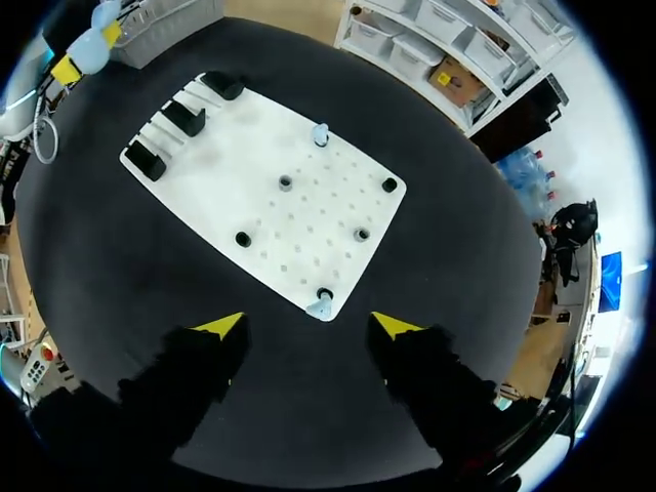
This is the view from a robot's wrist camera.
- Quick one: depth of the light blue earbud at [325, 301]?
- 0.148 m.
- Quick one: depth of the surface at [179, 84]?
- 0.199 m.
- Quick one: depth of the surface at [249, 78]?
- 0.214 m.
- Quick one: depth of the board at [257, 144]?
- 0.191 m.
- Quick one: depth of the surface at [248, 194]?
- 0.182 m.
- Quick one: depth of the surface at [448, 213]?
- 0.220 m.
